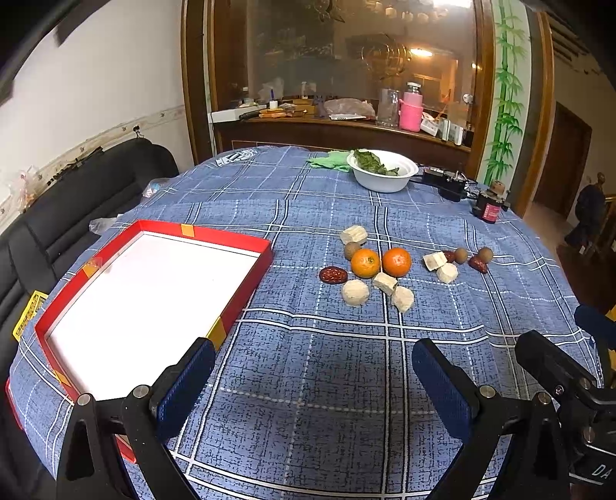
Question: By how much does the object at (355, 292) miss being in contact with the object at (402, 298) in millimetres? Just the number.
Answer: 27

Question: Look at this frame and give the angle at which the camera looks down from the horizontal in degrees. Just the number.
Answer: 38

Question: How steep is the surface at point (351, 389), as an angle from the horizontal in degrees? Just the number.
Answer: 0

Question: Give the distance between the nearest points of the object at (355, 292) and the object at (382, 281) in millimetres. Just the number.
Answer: 17

